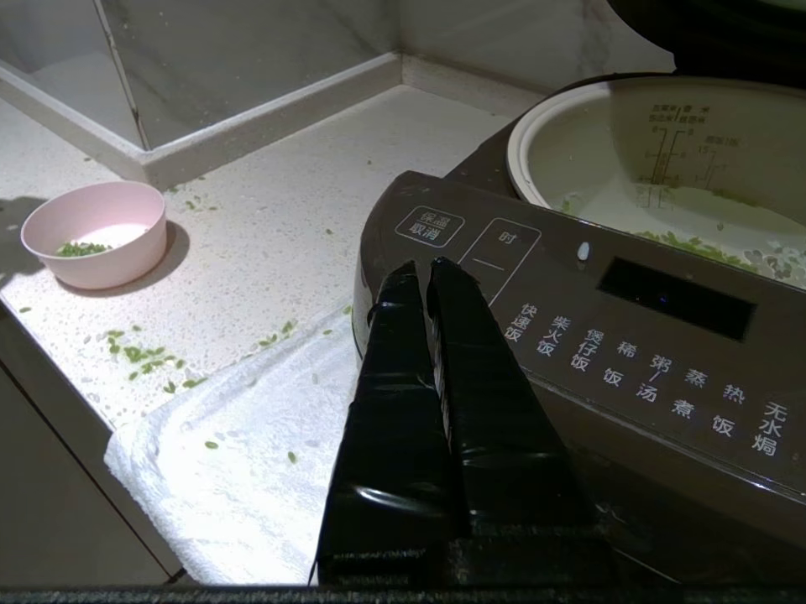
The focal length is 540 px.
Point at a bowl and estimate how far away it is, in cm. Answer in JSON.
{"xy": [112, 212], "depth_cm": 52.4}
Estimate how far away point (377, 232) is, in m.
0.20
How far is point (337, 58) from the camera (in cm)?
70.0
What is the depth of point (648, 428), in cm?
13.6
